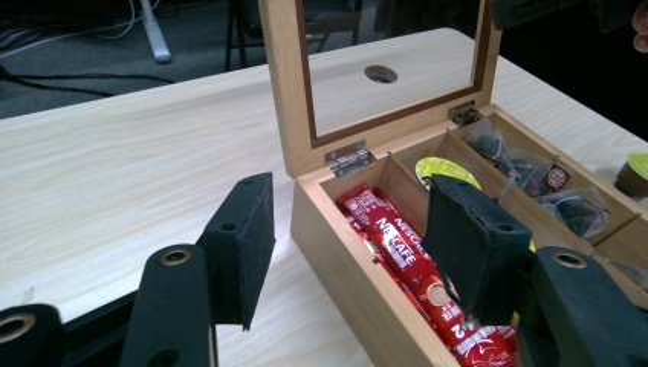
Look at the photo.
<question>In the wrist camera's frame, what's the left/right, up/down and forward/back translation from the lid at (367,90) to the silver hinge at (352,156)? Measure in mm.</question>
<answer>left: 11 millimeters; down: 50 millimeters; forward: 3 millimeters</answer>
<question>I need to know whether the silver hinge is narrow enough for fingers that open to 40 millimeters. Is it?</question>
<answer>yes</answer>
